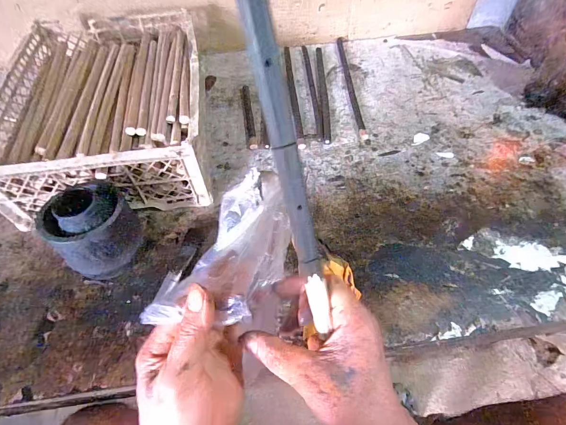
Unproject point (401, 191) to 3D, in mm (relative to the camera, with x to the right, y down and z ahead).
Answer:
(210, -38, 562)

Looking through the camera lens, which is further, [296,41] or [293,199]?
[296,41]

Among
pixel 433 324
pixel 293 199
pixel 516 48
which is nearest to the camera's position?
pixel 293 199

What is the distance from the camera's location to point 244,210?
32.8cm

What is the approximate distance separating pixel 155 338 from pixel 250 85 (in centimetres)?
62.3

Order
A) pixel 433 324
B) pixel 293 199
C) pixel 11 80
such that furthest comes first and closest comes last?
pixel 11 80 > pixel 433 324 > pixel 293 199

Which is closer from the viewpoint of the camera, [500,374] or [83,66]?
[83,66]

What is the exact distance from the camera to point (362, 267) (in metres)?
0.484

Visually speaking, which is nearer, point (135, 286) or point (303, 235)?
point (303, 235)

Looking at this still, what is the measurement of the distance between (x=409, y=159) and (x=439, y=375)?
623mm

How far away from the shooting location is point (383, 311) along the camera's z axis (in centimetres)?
44.2

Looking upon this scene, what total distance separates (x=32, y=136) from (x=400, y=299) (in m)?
0.600

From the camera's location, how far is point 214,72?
2.533ft

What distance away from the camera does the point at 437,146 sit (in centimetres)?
61.0

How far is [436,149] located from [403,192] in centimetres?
12.7

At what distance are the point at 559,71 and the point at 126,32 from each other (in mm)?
879

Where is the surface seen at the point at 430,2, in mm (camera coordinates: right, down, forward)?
(362, -511, 770)

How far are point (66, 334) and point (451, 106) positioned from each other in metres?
0.781

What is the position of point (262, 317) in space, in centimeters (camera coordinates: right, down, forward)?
(-1.9, 9.9, 30.8)

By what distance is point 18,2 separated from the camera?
695 mm

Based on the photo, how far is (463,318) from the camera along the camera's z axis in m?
0.431

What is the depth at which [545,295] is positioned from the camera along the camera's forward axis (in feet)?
1.451

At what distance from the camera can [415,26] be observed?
80.5 centimetres
